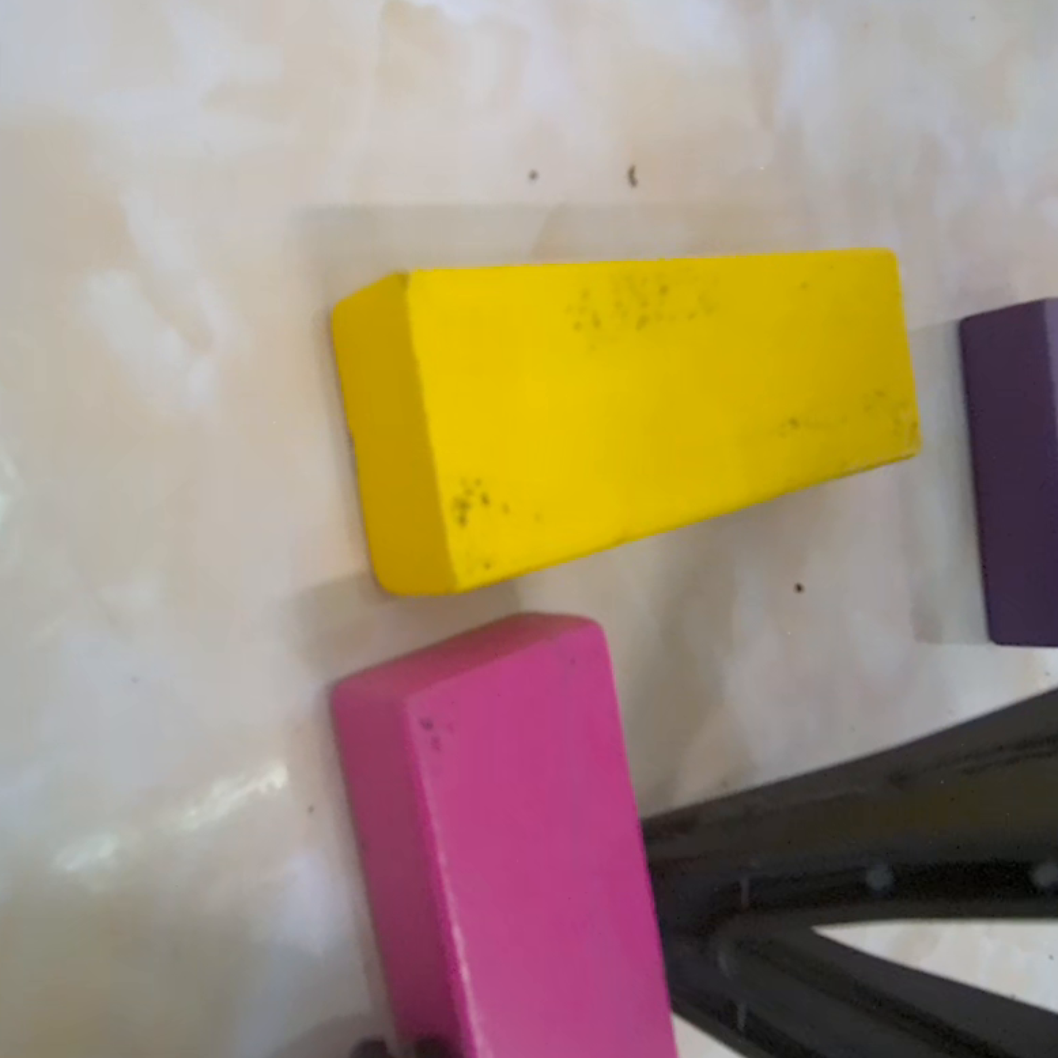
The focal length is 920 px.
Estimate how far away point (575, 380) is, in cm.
9.7
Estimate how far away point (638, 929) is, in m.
0.100
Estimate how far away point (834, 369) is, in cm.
12.4
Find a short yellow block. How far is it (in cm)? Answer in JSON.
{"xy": [573, 408], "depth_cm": 9.7}
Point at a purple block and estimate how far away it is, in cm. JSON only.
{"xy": [1035, 356], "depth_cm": 16.7}
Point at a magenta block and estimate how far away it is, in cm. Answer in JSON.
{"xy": [482, 730], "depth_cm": 8.9}
